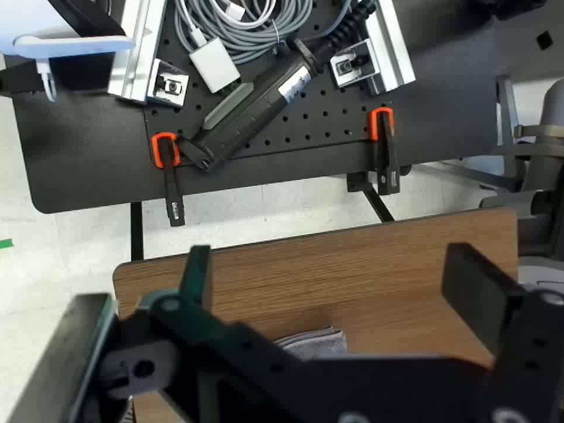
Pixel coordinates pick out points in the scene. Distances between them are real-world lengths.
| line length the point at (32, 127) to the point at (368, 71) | 0.44 m |
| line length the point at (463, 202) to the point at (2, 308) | 1.63 m |
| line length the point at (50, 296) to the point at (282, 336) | 0.98 m |
